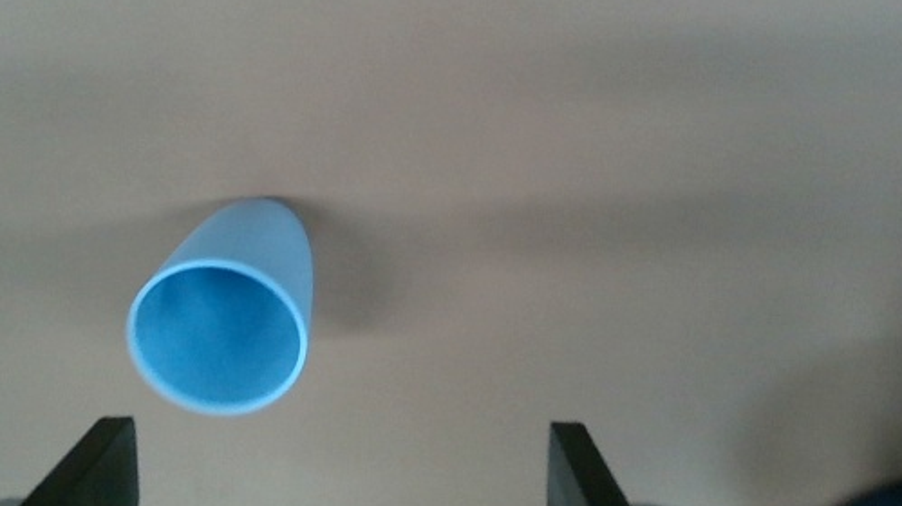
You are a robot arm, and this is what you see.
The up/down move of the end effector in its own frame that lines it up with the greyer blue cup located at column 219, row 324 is 4 cm down.
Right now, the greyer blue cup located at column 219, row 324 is 22 cm from the gripper tips.
